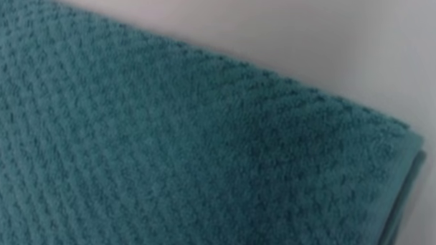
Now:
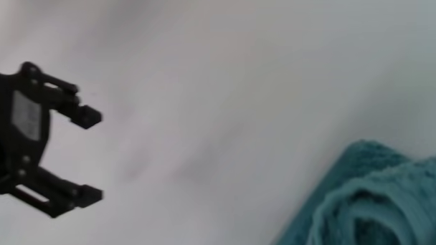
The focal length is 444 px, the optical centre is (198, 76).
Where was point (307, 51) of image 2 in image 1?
out of view
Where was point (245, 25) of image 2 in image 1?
out of view
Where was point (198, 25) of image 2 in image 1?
out of view
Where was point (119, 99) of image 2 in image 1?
out of view
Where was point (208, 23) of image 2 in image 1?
out of view
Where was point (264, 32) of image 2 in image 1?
out of view
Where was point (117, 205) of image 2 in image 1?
out of view
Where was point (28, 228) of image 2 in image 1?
out of view
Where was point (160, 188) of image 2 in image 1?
out of view
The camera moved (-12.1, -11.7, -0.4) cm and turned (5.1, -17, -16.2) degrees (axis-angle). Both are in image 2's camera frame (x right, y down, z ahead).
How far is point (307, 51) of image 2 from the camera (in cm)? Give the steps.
Match in image 1: out of view, so can't triangulate
Estimated depth ≈ 31.8 cm
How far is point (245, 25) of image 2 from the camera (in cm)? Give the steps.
Match in image 1: out of view, so can't triangulate
Estimated depth ≈ 34.9 cm
